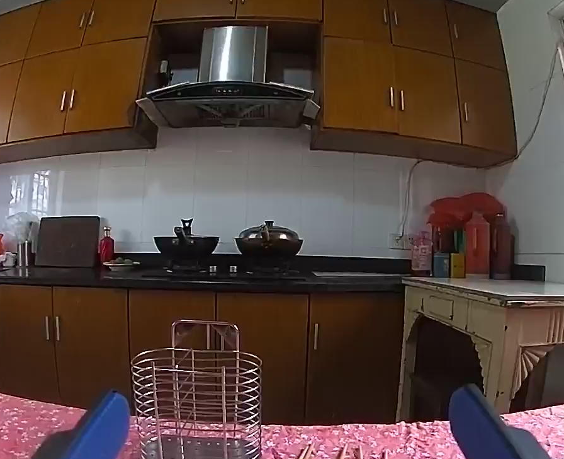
Question: Is point (224,171) at less than 5 m from the camera? (yes/no)
Answer: Yes.

Question: Is point (251,174) at less than 0.9 m from the camera? (yes/no)
Answer: No.

Question: Is point (338,168) at less than 5 m from the camera? (yes/no)
Answer: Yes.

Question: Is point (304,205) at less than 1 m from the camera? (yes/no)
Answer: No.

Question: Is the cream side table at (539,308) at less than 1.1 m from the camera? (yes/no)
Answer: Yes.

